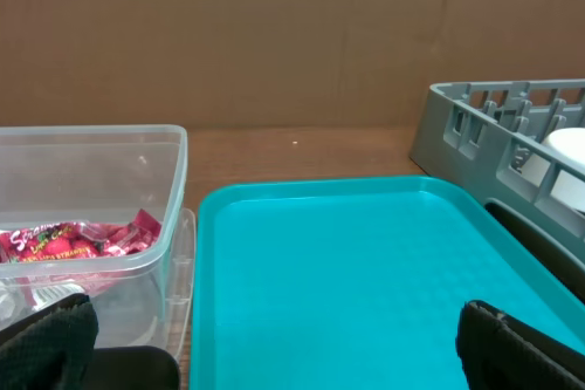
- sideways alignment to the red crinkled snack wrapper at pixel (70,239): left by 16.4 centimetres
- depth of the teal plastic tray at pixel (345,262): 35.3 centimetres
- L/R offset from the gripper to the teal plastic tray: right by 6.3 centimetres
- distance from camera to the red crinkled snack wrapper at pixel (70,239): 30.0 centimetres
